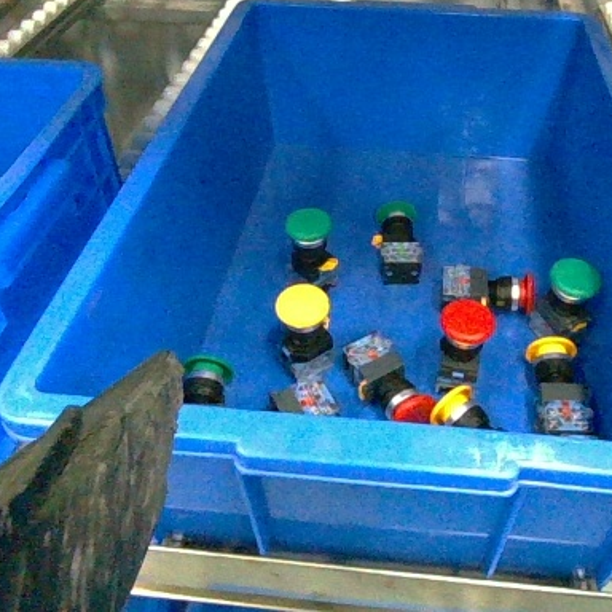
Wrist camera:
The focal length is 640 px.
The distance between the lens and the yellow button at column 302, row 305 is 18.4in.
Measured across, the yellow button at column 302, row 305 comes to 1.5in.
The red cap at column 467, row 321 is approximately 1.6in in width.
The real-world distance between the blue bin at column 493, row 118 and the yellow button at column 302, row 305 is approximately 13.5in.
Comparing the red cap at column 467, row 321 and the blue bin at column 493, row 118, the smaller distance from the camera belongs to the red cap.
